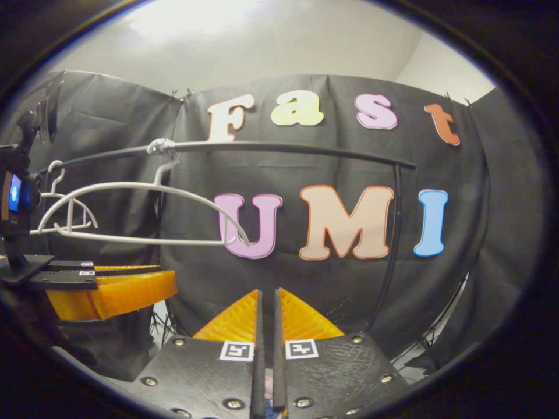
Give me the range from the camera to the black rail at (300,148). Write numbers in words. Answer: thirty centimetres
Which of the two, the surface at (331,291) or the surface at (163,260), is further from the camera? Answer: the surface at (163,260)
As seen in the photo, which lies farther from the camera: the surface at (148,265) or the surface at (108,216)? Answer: the surface at (148,265)
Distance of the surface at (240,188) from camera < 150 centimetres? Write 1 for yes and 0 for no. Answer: 1
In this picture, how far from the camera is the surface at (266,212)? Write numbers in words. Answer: seventy-four centimetres
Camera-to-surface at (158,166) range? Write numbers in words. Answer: eighty-two centimetres
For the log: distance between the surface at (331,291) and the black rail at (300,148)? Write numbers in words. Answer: sixty-three centimetres
